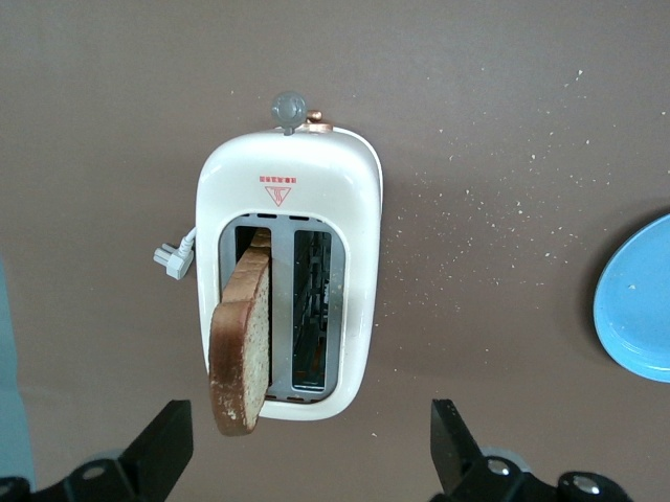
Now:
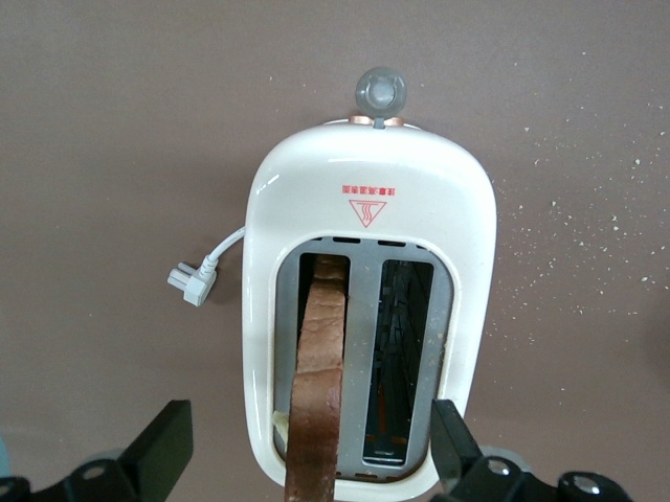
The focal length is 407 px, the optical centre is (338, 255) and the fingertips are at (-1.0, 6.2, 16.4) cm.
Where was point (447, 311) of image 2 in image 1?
[343, 268]
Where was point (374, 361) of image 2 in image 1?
[305, 314]
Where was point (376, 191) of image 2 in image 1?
[283, 180]
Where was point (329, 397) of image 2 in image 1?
[238, 316]
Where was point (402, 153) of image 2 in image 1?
[300, 152]
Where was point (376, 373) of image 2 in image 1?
[312, 327]
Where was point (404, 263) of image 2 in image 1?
[312, 233]
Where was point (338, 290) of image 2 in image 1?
[265, 253]
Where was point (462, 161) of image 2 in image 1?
[345, 158]
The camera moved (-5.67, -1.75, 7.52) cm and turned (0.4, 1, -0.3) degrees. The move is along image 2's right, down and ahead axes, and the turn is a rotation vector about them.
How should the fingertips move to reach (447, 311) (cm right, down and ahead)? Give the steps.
In image 1: (343, 268)
Lens distortion: small
Corrected for the turn = (343, 268) rotated by (-0.4, -1, 0.3) degrees = (336, 271)
Disparity in x = 336 − 447 = -111 px
Pixels from centre = 336 − 338 = -2 px
Depth = (focal length × move right − pixels from centre × move ahead) ÷ disparity = (407 × (-5.67) − (-2) × 7.52) ÷ (-111) = (-2307.69 − (-15.04)) ÷ (-111) = -2292.65 ÷ (-111) = 20.7 cm
Right of the camera = (x − centre x) × depth ÷ focal length = (447 − 338) × 20.7 ÷ 407 = 5.5 cm
Down from the camera = (y − centre y) × depth ÷ focal length = (311 − 255) × 20.7 ÷ 407 = 2.8 cm
Offset = (right, down, depth) − fingertips = (5.5, 2.8, 20.7) − (-1.0, 6.2, 16.4) = (6.5, -3.4, 4.3) cm
Would the fingertips close on that exact spot? no
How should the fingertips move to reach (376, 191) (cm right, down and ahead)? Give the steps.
In image 1: (283, 180)
Lens distortion: small
Corrected for the turn = (283, 180) rotated by (-0.4, -1, 0.3) degrees = (276, 182)
Disparity in x = 276 − 376 = -100 px
Pixels from centre = 276 − 338 = -62 px
Depth = (focal length × move right − pixels from centre × move ahead) ÷ disparity = (407 × (-5.67) − (-62) × 7.52) ÷ (-100) = (-2307.69 − (-466.24)) ÷ (-100) = -1841.45 ÷ (-100) = 18.4 cm
Right of the camera = (x − centre x) × depth ÷ focal length = (376 − 338) × 18.4 ÷ 407 = 1.7 cm
Down from the camera = (y − centre y) × depth ÷ focal length = (191 − 255) × 18.4 ÷ 407 = -2.9 cm
Offset = (right, down, depth) − fingertips = (1.7, -2.9, 18.4) − (-1.0, 6.2, 16.4) = (2.7, -9.1, 2.0) cm
Would the fingertips close on that exact spot? no
